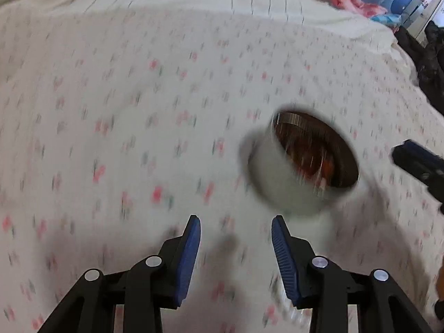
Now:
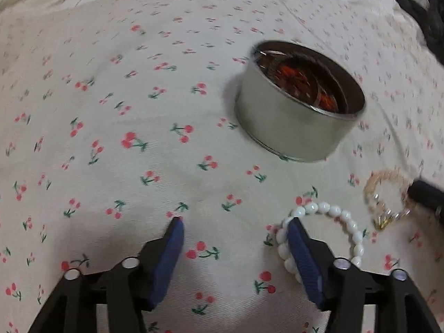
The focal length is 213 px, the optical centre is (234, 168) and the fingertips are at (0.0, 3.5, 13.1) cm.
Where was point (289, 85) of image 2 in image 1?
[296, 152]
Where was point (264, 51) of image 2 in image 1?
[282, 121]
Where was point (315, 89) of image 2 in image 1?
[318, 158]
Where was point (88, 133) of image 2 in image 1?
[110, 181]
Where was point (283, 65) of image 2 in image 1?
[299, 140]
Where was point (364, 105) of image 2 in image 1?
[357, 177]
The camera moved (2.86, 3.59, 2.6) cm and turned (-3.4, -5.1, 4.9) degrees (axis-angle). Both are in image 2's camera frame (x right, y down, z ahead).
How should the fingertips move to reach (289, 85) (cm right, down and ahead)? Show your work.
Match in image 1: (296, 152)
Lens distortion: too large to triangulate
Estimated depth ≈ 16.3 cm
Right of the camera ≈ 4.6 cm
Down from the camera ≈ -6.9 cm
Offset = (right, down, depth) − fingertips = (4.6, -6.9, 16.3) − (0.0, 3.5, 13.1) = (4.6, -10.4, 3.2) cm
Between the fingers? no
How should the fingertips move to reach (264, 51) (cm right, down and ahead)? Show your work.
Match in image 1: (282, 121)
Lens distortion: too large to triangulate
Estimated depth ≈ 15.4 cm
Right of the camera ≈ 2.5 cm
Down from the camera ≈ -9.5 cm
Offset = (right, down, depth) − fingertips = (2.5, -9.5, 15.4) − (0.0, 3.5, 13.1) = (2.5, -13.0, 2.3) cm
Between the fingers? no
